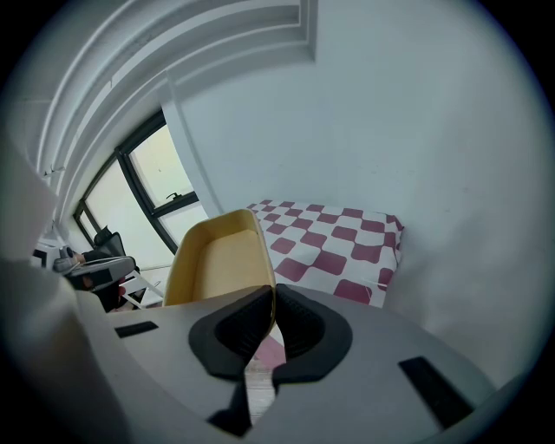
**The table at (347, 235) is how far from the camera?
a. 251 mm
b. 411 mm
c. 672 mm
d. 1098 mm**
b

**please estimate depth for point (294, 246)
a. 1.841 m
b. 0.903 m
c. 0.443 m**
c

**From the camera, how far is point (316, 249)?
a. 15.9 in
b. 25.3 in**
a

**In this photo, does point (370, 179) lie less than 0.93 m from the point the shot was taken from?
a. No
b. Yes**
b

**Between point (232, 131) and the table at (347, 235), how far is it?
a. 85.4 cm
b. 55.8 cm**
a

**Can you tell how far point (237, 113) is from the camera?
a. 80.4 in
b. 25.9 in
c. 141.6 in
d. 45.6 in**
b

